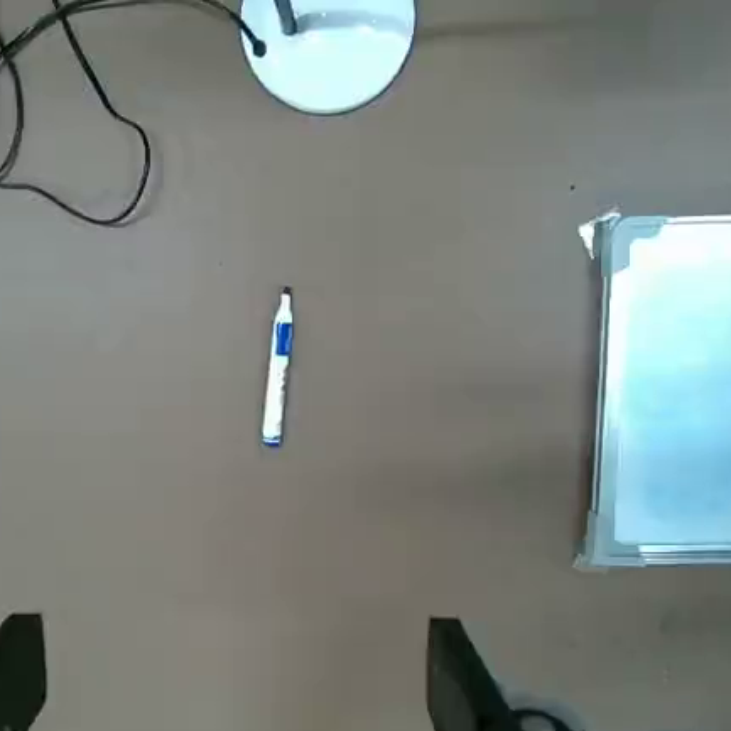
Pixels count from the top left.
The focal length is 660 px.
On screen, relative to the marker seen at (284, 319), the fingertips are lower.
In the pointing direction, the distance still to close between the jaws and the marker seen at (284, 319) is 0.42m.
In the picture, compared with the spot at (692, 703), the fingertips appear higher.
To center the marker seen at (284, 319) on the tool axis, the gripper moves 0.01m right and 0.08m up.
